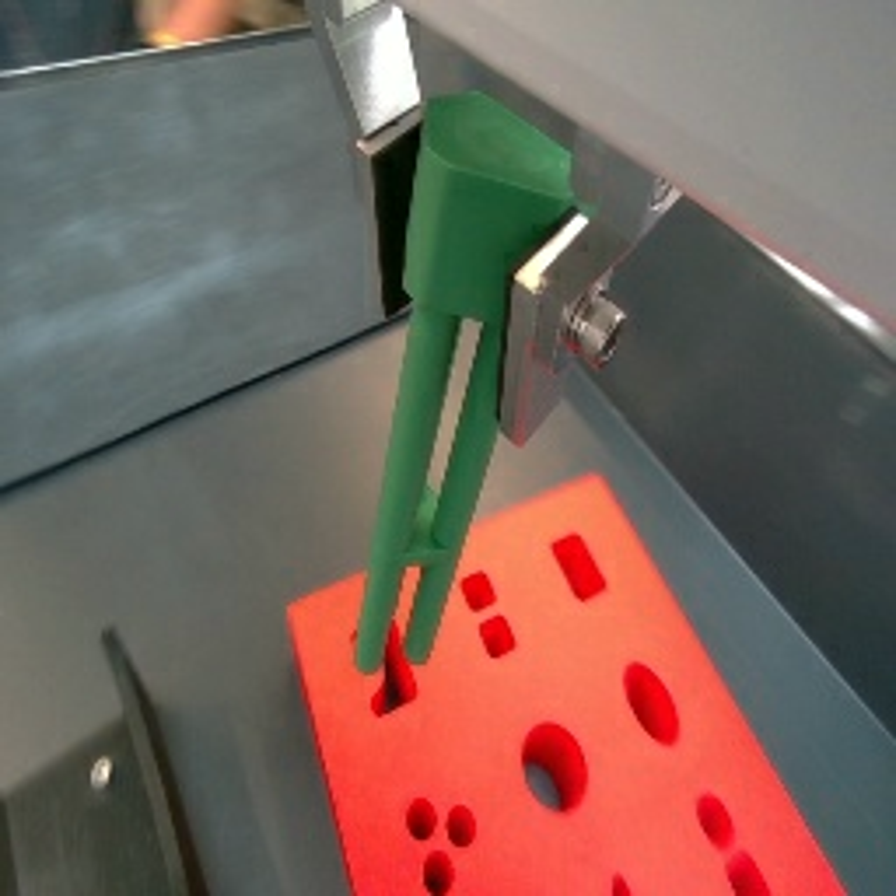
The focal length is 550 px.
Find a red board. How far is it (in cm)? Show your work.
Location: (565, 663)
Opposite edges: (345, 840), (719, 682)
Size in pixels = √((719 - 345)² + (840 - 682)²) = 406 px
Actual size ≈ 22.7 cm
Distance = focal length × actual size / size in pixels = 550 × 22.7 / 406 = 30.8 cm
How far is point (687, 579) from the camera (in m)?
0.424
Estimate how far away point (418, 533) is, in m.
0.180
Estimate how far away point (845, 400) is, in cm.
36.8
